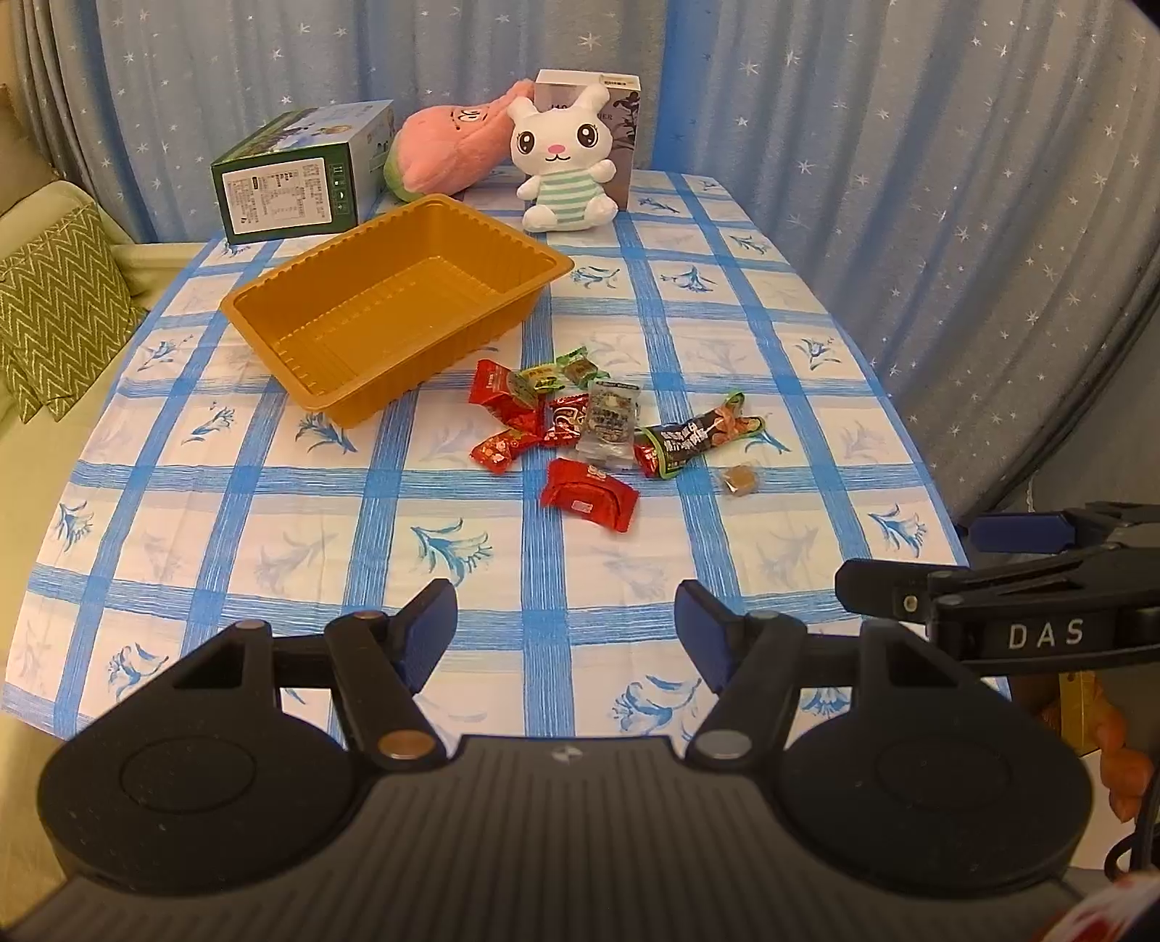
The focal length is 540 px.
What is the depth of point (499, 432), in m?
0.43
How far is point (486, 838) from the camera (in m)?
0.04
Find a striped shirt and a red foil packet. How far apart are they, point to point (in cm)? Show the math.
Striped shirt: pixel (565, 194), depth ≈ 59.3 cm
Red foil packet: pixel (581, 488), depth ≈ 36.5 cm
Difference across the image ≈ 33.6 cm
Depth difference = 59.3 − 36.5 = 22.8 cm
Distance = √(difference across the image² + depth difference²) = √(33.6² + 22.8²) = 40.6 cm
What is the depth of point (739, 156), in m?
0.80
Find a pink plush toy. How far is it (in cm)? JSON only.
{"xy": [444, 148], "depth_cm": 61.0}
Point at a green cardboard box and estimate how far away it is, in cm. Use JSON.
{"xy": [308, 174], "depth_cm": 55.5}
